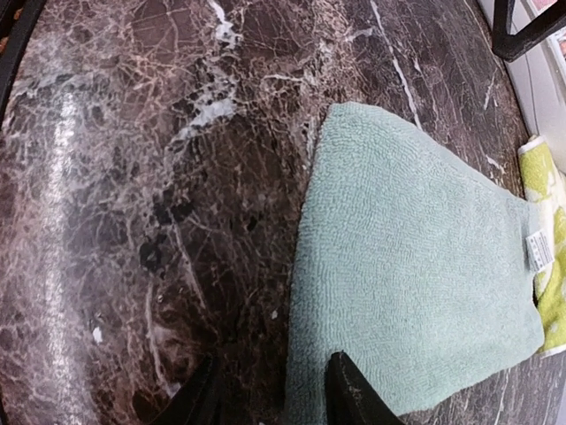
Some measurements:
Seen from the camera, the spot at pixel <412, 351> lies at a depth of 11.8 cm.
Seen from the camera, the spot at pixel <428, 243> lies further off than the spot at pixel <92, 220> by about 4.6 cm.
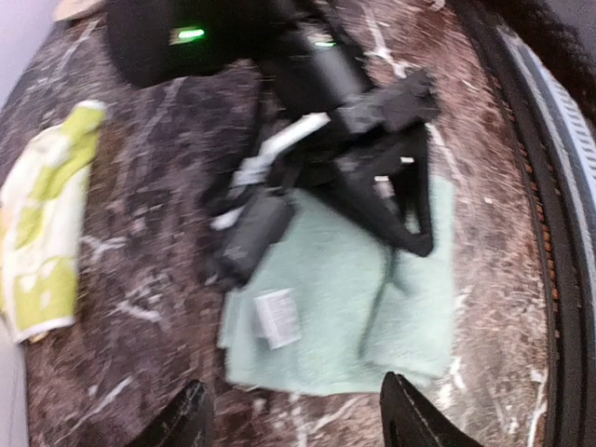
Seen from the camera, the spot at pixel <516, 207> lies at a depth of 21.9 cm.
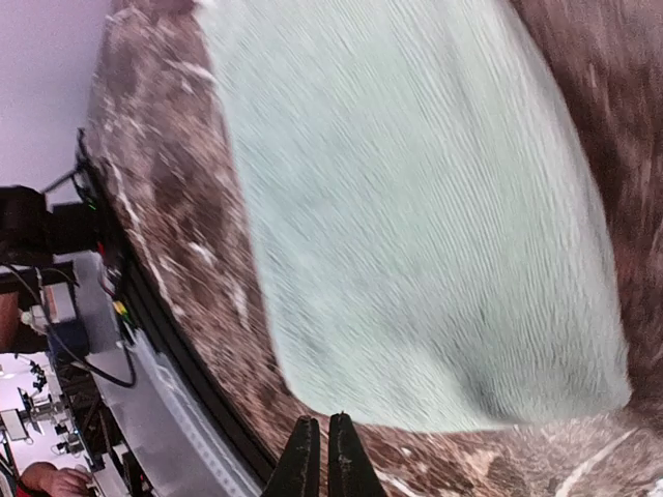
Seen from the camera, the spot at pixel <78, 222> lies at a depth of 34.3 cm.
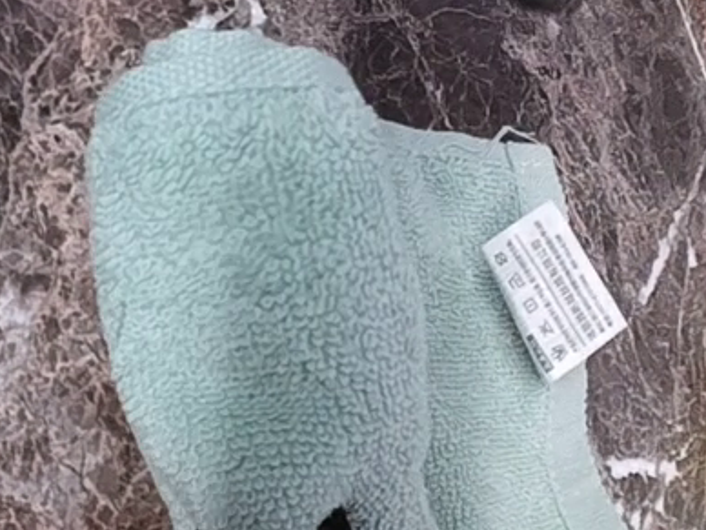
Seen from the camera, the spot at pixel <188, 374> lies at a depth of 7.8 cm.
